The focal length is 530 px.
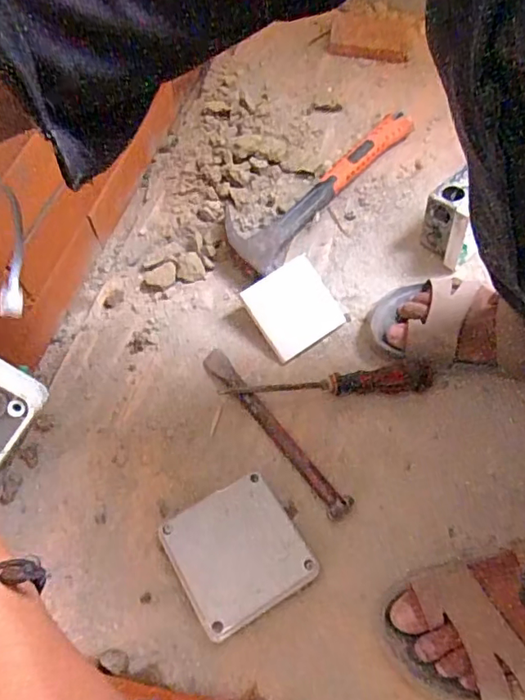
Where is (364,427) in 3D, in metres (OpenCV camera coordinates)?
(0.103, 0.078, 0.537)

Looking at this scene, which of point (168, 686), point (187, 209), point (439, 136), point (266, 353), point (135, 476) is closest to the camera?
point (168, 686)

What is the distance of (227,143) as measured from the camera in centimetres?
66.1

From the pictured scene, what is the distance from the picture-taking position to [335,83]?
2.378ft

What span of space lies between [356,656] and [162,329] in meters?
0.36

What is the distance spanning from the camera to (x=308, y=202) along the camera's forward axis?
62.4 cm

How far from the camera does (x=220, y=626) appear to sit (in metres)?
0.42

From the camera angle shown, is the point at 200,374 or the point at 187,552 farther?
the point at 200,374

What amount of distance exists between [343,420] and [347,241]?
0.22 metres

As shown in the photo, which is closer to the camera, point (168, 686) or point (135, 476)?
point (168, 686)

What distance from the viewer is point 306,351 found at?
561 millimetres

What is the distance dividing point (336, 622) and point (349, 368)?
252 mm

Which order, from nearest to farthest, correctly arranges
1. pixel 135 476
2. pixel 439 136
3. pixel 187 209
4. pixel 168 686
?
pixel 168 686 < pixel 135 476 < pixel 187 209 < pixel 439 136

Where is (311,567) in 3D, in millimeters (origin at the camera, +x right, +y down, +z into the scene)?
(41, 184, 448)

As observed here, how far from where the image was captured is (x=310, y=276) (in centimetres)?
58.3

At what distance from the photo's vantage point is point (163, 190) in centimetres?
64.8

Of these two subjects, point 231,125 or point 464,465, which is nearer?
point 464,465

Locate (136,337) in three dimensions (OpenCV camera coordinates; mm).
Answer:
(-133, -13, 560)

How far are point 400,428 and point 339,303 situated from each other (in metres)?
0.15

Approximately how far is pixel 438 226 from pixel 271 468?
328 millimetres

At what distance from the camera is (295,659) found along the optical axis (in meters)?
0.45

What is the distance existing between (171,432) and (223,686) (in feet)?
0.73

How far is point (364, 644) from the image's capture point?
0.45 m
